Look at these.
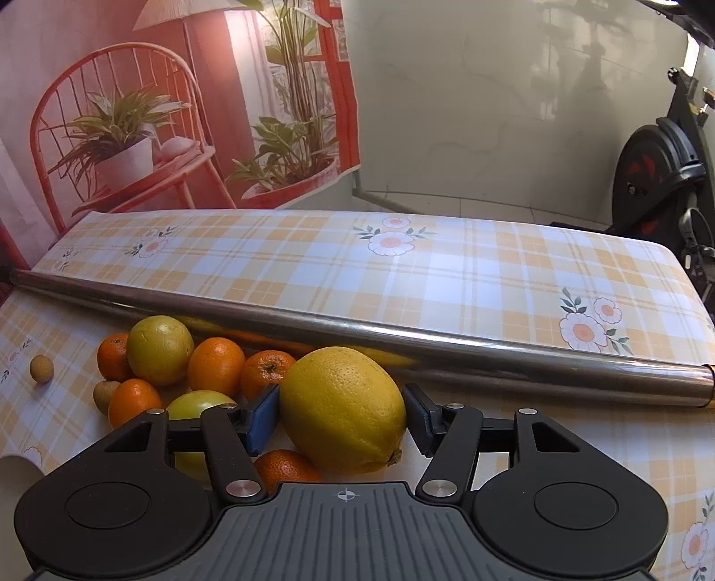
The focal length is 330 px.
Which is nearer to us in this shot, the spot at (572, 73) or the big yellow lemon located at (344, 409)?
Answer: the big yellow lemon located at (344, 409)
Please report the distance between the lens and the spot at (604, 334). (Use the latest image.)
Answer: 18.3 cm
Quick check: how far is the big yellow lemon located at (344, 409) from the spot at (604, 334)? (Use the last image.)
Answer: 20.0 cm
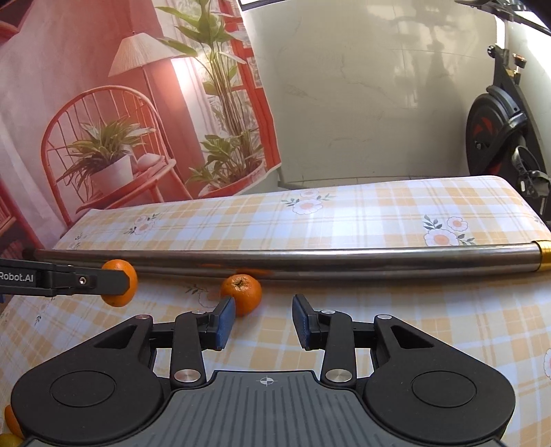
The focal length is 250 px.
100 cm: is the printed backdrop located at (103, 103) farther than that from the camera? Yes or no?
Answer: no
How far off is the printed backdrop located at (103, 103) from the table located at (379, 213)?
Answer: 78.4 cm
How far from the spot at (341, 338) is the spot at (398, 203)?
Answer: 26.9 cm
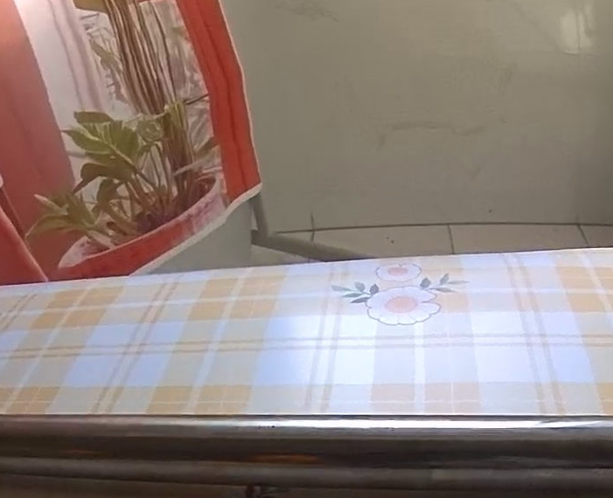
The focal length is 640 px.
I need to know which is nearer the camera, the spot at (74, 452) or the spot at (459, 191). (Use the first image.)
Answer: the spot at (74, 452)
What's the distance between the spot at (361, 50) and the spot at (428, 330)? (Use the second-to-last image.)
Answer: 121.8 cm
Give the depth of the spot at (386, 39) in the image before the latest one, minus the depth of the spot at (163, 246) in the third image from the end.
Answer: 46.0 cm
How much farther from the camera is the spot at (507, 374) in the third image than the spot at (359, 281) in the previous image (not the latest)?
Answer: 7.7 cm
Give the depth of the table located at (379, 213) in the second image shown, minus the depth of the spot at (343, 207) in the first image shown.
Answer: -88.3 cm
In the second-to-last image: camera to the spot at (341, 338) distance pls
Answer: 7.4 cm
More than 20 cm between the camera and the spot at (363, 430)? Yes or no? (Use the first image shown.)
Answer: no
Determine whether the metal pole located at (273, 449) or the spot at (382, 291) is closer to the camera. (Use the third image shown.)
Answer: the metal pole located at (273, 449)
